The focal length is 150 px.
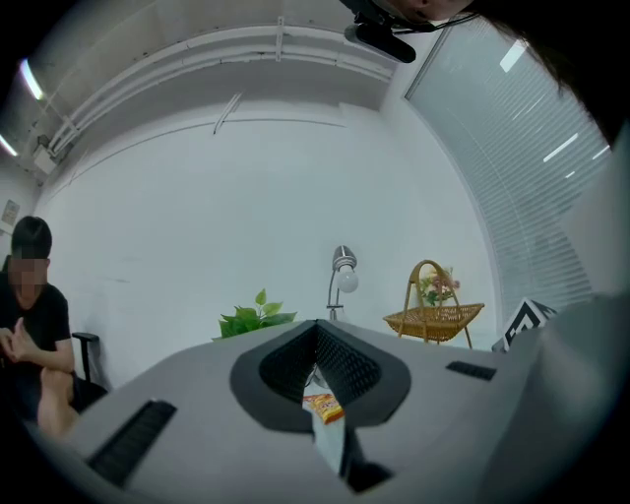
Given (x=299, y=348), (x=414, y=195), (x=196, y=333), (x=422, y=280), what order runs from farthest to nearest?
(x=414, y=195), (x=422, y=280), (x=196, y=333), (x=299, y=348)

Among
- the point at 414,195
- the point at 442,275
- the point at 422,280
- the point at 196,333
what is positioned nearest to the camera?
the point at 442,275

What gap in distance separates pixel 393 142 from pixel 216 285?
1.48 metres

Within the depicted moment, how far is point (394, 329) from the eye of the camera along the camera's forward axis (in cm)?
30.3

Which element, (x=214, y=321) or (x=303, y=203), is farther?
(x=303, y=203)

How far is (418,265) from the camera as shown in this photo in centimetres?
29.0

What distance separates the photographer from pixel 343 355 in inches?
2.81

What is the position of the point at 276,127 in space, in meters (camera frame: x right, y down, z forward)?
(-0.246, -0.783, 0.784)

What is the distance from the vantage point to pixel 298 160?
0.72 metres

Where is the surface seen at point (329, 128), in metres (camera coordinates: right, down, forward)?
(0.103, -0.833, 0.858)

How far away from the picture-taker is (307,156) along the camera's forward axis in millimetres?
742

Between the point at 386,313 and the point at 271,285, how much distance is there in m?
0.49

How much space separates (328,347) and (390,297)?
2.023ft

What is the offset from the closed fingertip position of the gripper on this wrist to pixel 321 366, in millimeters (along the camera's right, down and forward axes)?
(-3, 33, -18)

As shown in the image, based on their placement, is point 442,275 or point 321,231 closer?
point 442,275

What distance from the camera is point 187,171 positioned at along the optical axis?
602 mm

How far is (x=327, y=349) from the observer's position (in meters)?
0.09

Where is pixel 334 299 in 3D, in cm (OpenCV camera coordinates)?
(7.7, 19.7, 55.2)

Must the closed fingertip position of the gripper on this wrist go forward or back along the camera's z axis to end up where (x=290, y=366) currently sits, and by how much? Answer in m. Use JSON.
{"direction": "back", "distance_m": 0.038}

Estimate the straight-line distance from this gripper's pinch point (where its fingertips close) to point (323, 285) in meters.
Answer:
0.46

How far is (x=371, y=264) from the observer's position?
62.0 centimetres

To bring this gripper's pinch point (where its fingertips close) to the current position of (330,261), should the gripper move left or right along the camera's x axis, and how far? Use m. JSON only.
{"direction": "right", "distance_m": 0.056}

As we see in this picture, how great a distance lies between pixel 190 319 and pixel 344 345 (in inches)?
25.34

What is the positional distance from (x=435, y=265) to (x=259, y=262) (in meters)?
0.56

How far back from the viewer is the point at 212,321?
452mm

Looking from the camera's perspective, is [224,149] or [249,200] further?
[224,149]

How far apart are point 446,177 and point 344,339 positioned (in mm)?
1005
